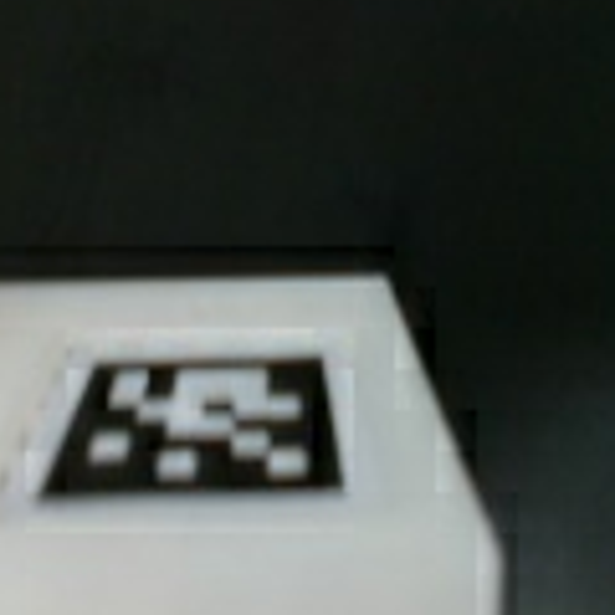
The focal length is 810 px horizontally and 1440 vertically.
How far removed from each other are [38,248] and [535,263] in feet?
0.184

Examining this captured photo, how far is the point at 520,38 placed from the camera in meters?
0.089

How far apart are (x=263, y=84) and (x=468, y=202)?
0.024 meters

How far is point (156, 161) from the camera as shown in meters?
0.090

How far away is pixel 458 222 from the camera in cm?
9.1

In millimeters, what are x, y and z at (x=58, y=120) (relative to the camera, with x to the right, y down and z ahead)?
(-27, -12, 89)

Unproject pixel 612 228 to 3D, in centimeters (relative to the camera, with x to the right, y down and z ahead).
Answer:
(3.4, -0.5, 9.2)

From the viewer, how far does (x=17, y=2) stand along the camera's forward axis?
87mm

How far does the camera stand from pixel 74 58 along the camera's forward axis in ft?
0.288

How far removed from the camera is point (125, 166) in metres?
0.090

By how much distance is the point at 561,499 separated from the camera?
9.6 centimetres

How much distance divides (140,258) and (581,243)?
0.163 ft

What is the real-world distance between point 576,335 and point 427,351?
0.017 meters

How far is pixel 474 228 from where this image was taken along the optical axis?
91 millimetres

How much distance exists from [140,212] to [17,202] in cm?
1.4

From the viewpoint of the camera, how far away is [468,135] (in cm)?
9.0

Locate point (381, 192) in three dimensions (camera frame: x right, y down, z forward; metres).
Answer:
(0.008, -0.007, 0.091)
